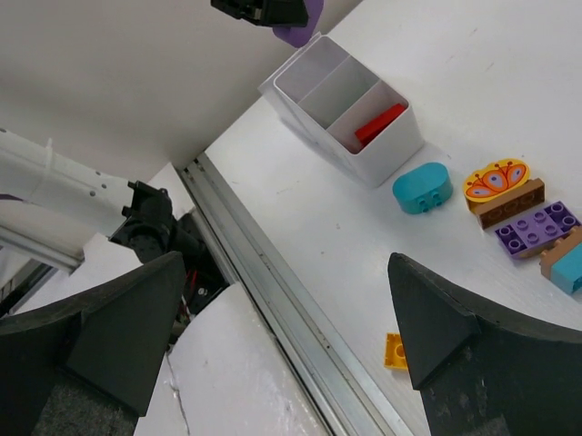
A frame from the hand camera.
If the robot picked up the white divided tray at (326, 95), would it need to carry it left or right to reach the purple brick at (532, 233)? Right.
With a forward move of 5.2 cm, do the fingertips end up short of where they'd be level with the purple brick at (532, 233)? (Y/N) Y.
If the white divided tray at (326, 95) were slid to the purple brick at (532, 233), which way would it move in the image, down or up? Down.
